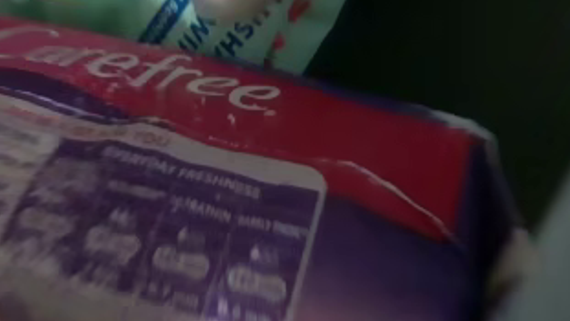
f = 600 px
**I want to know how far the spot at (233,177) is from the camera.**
3.2 inches.

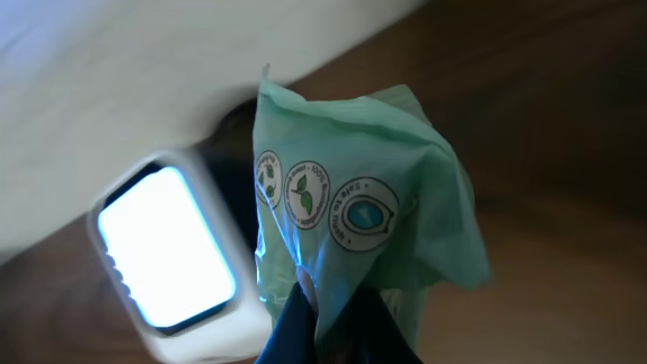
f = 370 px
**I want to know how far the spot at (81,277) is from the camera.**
14.7 inches.

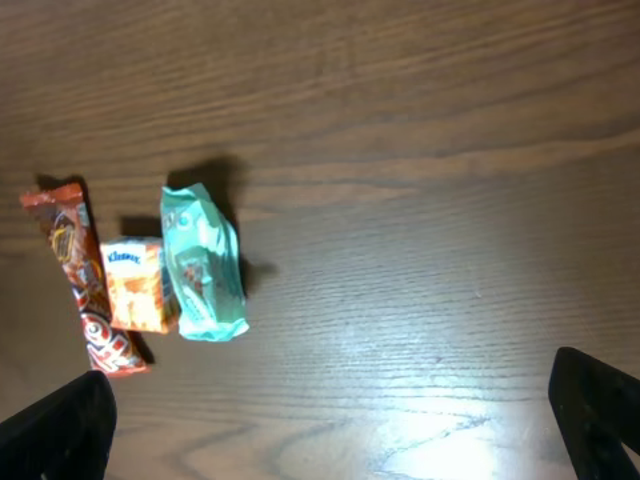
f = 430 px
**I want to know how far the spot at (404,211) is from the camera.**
12.0 inches.

